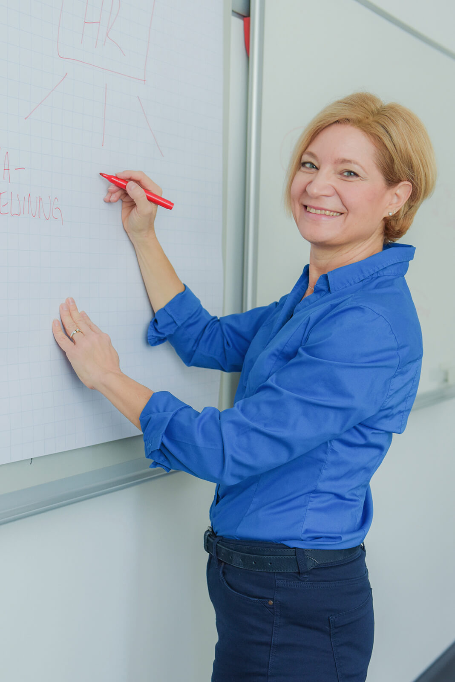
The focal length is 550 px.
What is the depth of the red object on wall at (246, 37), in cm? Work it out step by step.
Edges: (247, 16), (247, 57)
Physical size ≈ 8.5 cm
Size in the image = 57 − 16 = 41 px
Depth = focal length × physical size ÷ size in the image = 550 × 8.5 ÷ 41 = 114.0 cm
